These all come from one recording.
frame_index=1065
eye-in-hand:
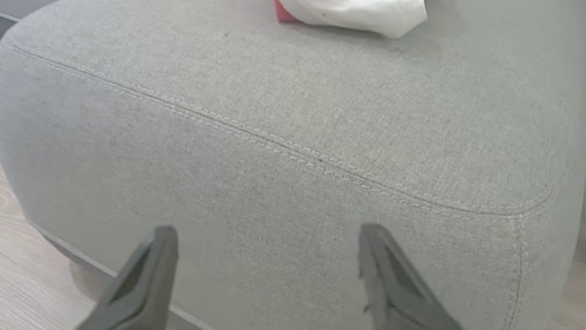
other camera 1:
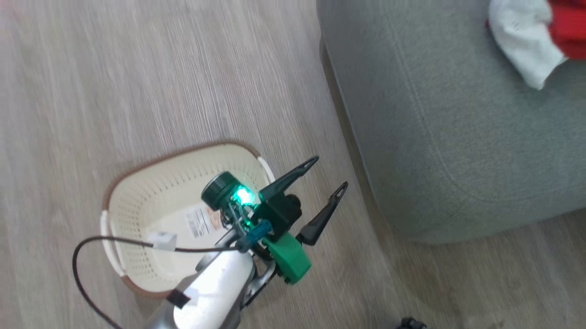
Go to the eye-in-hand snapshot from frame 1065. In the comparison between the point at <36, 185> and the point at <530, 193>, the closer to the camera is the point at <530, 193>.
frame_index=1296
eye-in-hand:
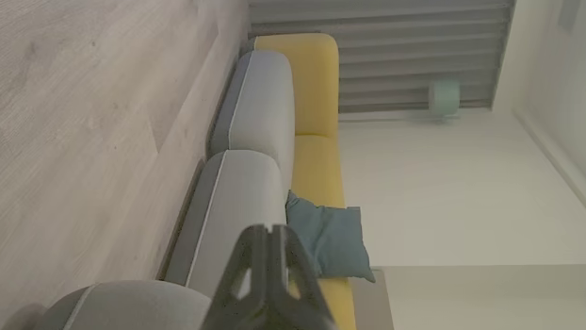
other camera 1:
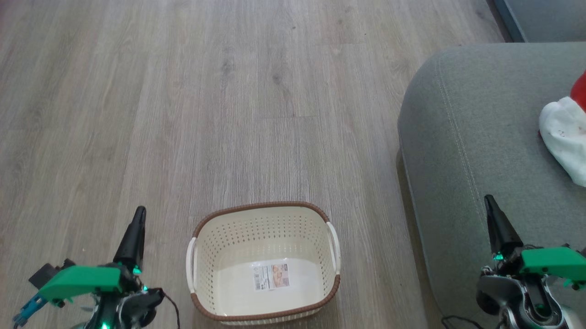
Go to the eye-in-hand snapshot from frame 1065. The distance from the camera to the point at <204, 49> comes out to 38 cm.
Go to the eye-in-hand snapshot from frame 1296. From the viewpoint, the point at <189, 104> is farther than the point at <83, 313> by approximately 115 cm.
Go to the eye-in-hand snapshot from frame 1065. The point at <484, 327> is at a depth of 30 cm.
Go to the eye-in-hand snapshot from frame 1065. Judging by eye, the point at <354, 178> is 30 cm from the camera.
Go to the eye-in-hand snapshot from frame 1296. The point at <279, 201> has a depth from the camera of 189 cm.
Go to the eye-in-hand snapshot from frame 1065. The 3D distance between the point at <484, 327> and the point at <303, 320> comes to 13 cm.
